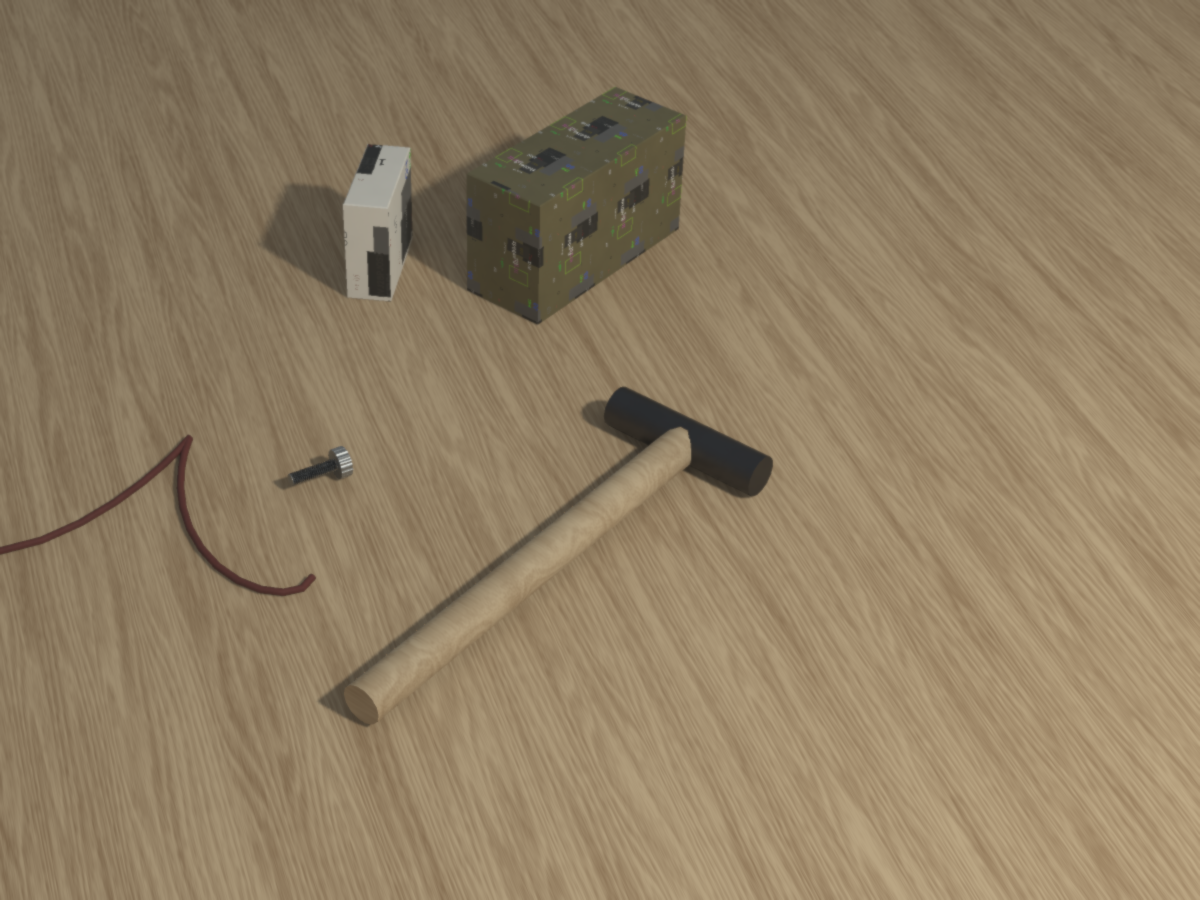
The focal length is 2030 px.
Checking: how far is the bolt located at (x=334, y=465) from my camera right now?
A) 237 cm
B) 33 cm
C) 64 cm
D) 123 cm
D
Estimate the camera's range to the box located at (x=574, y=203).
A) 134 cm
B) 240 cm
C) 429 cm
A
How far is the surface at (x=521, y=193) from me, looking through this camera?
A) 132 cm
B) 81 cm
C) 216 cm
D) 353 cm
A
How far away does the surface at (x=1037, y=224) sit from the point where this was shot?
A) 150 cm
B) 72 cm
A
In this picture, how far from the camera is the surface at (x=302, y=575)?
A) 240 cm
B) 117 cm
C) 167 cm
B
Estimate the camera's range to the surface at (x=718, y=701).
A) 19 cm
B) 35 cm
C) 110 cm
D) 62 cm
C
